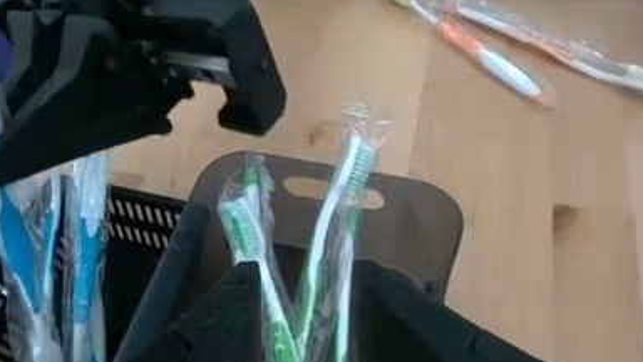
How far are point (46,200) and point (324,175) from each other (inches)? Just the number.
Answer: 6.8
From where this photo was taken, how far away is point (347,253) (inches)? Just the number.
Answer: 11.0
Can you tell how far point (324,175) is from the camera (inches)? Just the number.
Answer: 11.6
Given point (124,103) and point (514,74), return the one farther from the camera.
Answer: point (514,74)
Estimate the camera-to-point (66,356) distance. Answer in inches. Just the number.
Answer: 11.3
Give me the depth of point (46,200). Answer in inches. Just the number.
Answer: 12.5
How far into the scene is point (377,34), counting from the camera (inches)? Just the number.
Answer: 19.1
